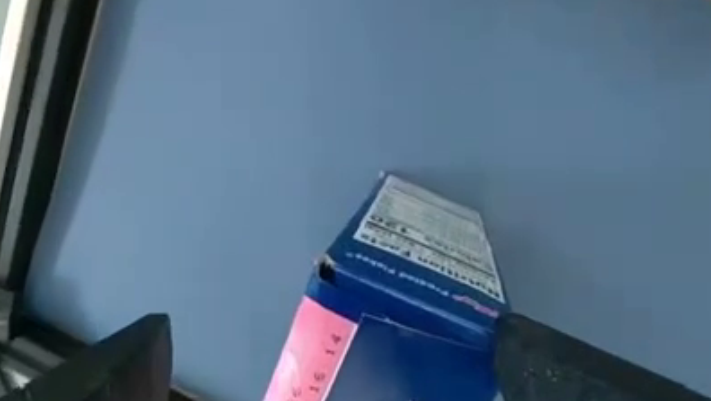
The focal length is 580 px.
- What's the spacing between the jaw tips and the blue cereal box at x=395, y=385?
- 14 millimetres
